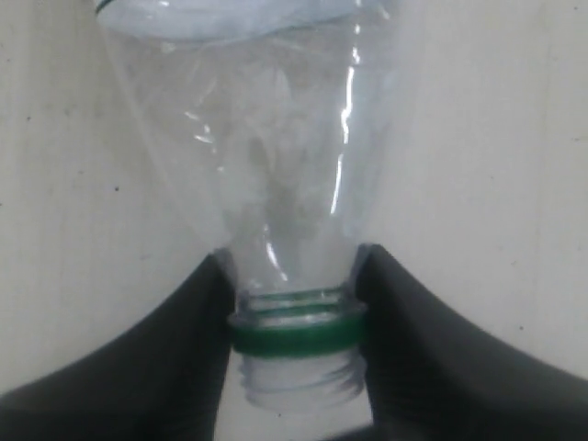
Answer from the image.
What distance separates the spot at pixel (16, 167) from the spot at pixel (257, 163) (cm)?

That's roughly 8.0 cm.

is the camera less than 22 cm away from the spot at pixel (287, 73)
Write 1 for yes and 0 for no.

1

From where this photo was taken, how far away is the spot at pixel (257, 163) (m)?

Somewhere near 0.129 m.

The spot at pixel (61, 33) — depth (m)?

I'd estimate 0.142 m.

